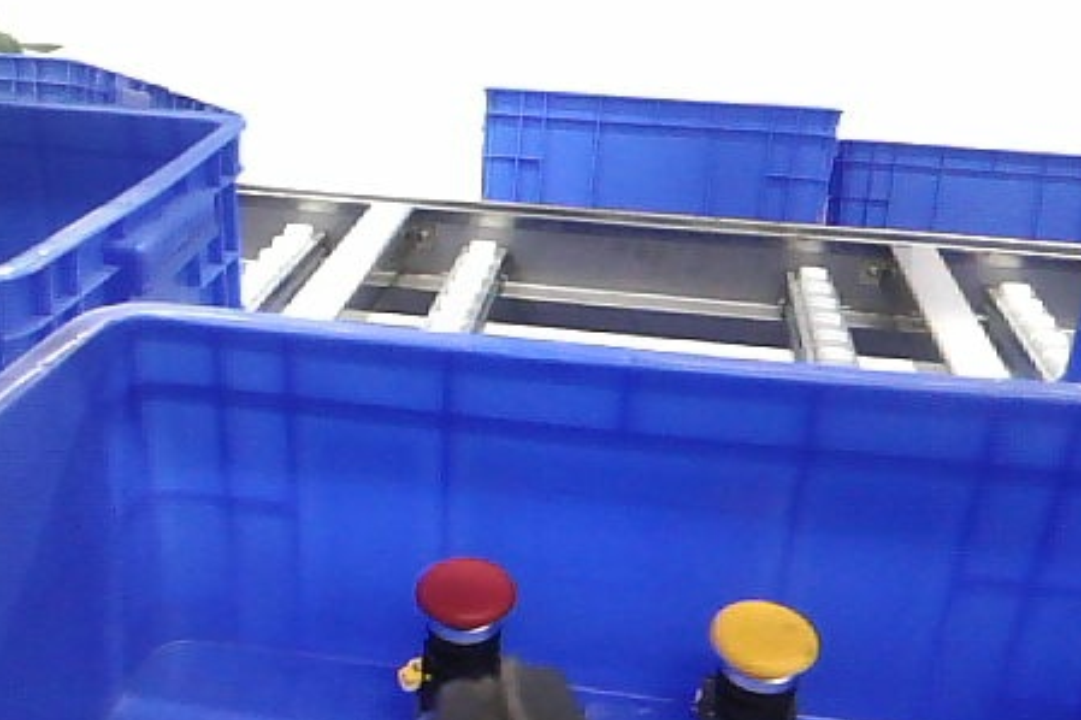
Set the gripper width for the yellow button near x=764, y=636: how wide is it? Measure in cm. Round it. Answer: Side to side, the width of the yellow button near x=764, y=636 is about 4 centimeters.
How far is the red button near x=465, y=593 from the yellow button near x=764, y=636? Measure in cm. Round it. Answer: In the real scene, the red button near x=465, y=593 and the yellow button near x=764, y=636 are separated by 11 centimeters, point to point.
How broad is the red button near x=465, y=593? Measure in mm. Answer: For the red button near x=465, y=593, the width is 36 millimeters.
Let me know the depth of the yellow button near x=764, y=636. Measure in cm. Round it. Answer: From the lens, the yellow button near x=764, y=636 is about 42 centimeters away.
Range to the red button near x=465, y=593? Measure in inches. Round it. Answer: The red button near x=465, y=593 lies at roughly 17 inches from the camera.
